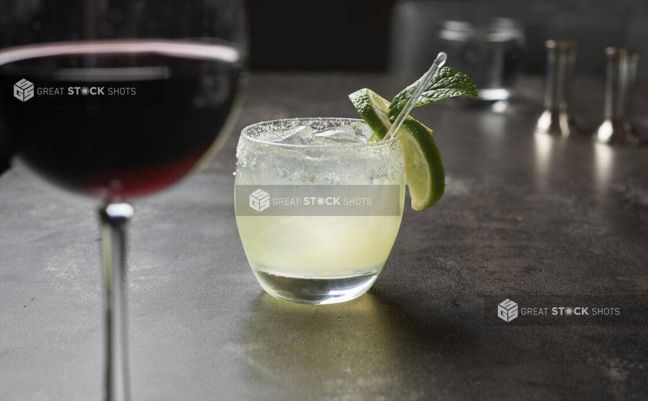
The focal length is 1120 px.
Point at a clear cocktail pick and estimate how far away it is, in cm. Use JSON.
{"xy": [417, 94], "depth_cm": 53.0}
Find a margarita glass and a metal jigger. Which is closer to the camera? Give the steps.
Margarita glass: pixel (318, 206), depth ~ 53.5 cm
Metal jigger: pixel (618, 98), depth ~ 102.0 cm
Compare the depths: 53.5 < 102.0
Answer: margarita glass
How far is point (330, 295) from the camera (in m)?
0.543
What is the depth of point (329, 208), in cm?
53.3
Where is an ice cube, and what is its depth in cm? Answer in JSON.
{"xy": [346, 132], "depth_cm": 57.4}
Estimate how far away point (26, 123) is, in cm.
39.6
